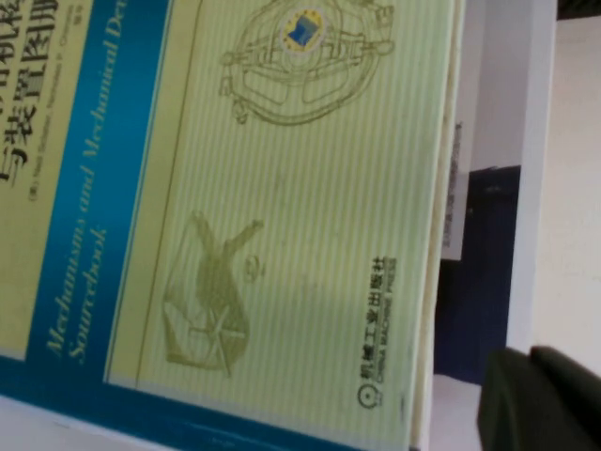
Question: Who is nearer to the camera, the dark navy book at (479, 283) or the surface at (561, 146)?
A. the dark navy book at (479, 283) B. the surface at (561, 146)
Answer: A

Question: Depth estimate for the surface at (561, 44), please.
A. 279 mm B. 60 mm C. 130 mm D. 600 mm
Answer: A

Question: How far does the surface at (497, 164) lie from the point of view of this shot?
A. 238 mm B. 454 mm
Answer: A

